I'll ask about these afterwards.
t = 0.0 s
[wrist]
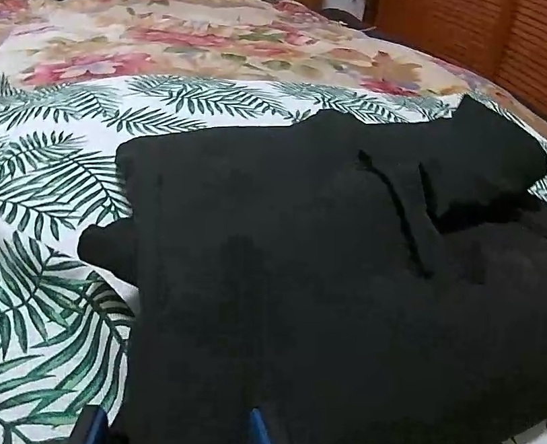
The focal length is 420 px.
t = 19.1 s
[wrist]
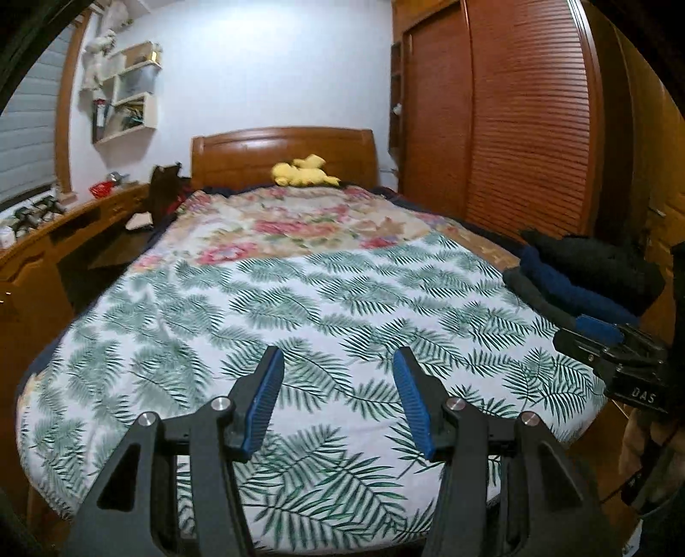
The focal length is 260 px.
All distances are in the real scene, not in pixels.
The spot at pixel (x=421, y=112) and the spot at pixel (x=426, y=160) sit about 14.2 inches from each other.
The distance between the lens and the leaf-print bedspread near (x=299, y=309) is 21.7 inches.
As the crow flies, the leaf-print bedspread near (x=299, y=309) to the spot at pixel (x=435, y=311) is 11.5 inches.
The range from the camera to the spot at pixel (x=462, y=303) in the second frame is 22.6 inches.
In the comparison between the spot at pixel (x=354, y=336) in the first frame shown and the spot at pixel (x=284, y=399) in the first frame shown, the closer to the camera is the spot at pixel (x=284, y=399) in the first frame shown.
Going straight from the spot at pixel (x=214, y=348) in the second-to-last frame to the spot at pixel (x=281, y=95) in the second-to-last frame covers 19.2 inches.
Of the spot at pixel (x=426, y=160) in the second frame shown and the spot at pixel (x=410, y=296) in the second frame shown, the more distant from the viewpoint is the spot at pixel (x=426, y=160) in the second frame shown.
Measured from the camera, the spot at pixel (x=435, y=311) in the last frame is 21.4 inches away.
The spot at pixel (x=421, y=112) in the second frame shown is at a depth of 56.2 inches.
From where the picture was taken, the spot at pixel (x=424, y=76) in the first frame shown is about 33.5 inches away.
